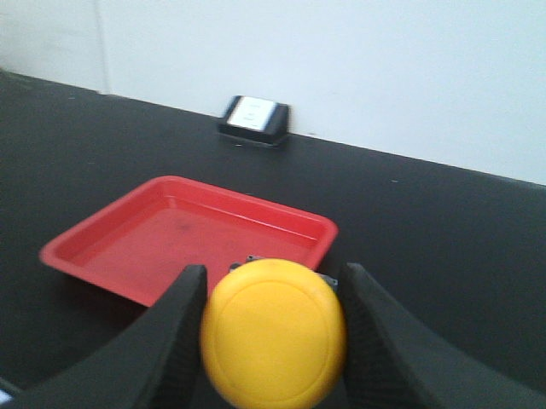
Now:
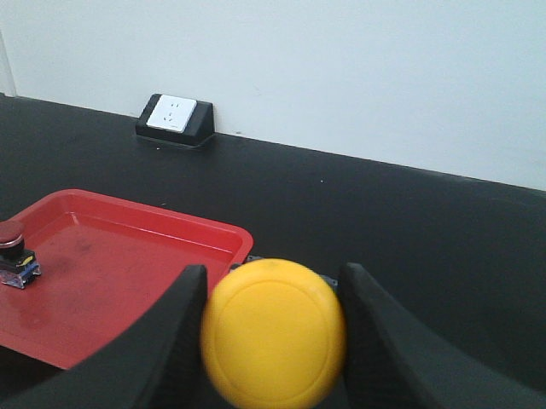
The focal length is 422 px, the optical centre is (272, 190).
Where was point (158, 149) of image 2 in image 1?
[239, 146]
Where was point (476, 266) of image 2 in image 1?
out of view
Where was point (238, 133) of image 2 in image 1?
[311, 134]
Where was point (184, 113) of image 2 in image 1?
[264, 114]
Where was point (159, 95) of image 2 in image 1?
[240, 97]
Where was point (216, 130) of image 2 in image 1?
[289, 131]
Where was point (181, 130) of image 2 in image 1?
[260, 129]
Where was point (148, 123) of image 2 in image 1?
[230, 122]
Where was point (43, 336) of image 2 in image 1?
[157, 296]
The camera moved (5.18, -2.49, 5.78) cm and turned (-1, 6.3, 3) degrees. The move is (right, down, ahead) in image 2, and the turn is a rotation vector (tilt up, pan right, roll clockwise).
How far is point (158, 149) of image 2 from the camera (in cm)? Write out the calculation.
Match in image 1: (239, 146)
Lens distortion: small
Corrected for the turn = (239, 146) rotated by (1, -6.3, -3) degrees = (189, 141)
Disparity in x = 189 - 158 = 31 px
Pixels from centre = 189 - 272 = -83 px
Depth = (focal length * move right - pixels from centre * move ahead) / disparity = (422 * 5.18 - (-83) * 5.78) / 31 = (2185.96 - (-479.74)) / 31 = 2665.7 / 31 = 86.0 cm
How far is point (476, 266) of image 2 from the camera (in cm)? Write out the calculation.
Match in image 1: out of view, so can't triangulate
Depth ≈ 59.5 cm
